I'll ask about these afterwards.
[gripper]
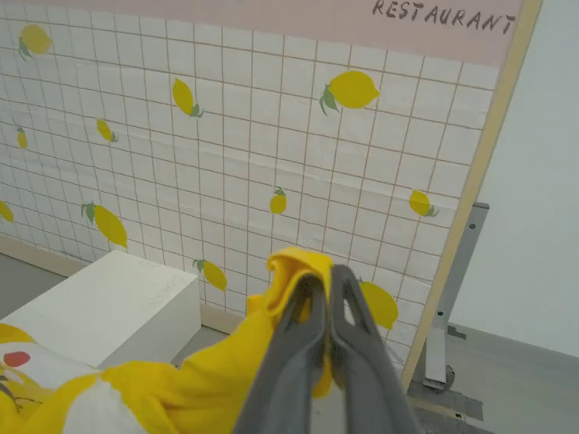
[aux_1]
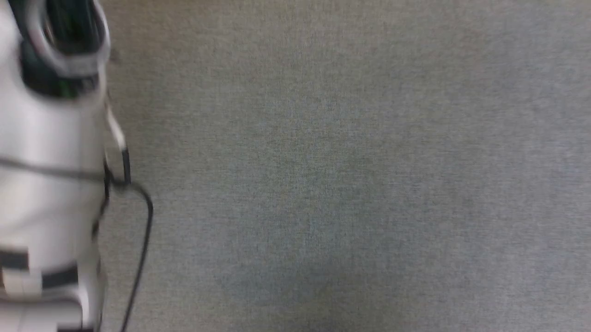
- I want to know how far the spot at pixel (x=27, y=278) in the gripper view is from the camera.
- ~99.6 centimetres.
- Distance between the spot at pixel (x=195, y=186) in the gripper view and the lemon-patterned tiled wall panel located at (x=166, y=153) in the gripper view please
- ~7.7 centimetres.
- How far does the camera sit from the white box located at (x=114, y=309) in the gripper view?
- ~70.7 centimetres.
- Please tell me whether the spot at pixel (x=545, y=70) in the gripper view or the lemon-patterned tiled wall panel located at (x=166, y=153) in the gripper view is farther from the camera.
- The lemon-patterned tiled wall panel located at (x=166, y=153) in the gripper view.
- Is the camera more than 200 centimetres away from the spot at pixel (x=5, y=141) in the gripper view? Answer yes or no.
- No.
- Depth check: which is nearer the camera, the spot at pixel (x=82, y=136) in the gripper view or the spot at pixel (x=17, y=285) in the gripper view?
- The spot at pixel (x=82, y=136) in the gripper view.
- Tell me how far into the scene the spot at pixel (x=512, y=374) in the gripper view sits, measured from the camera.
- ~80.0 centimetres.
